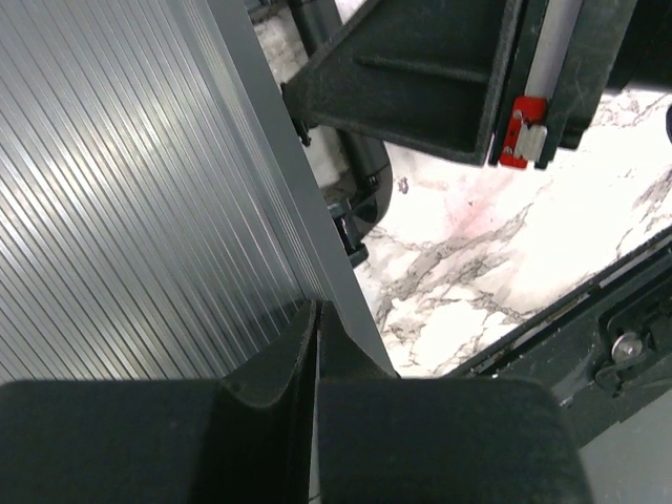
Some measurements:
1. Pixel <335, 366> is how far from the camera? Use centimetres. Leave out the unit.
8.7
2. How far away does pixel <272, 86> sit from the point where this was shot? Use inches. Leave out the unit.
5.3
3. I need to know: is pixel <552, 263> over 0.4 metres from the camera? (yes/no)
No.
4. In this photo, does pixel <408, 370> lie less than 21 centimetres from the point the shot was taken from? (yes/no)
No.
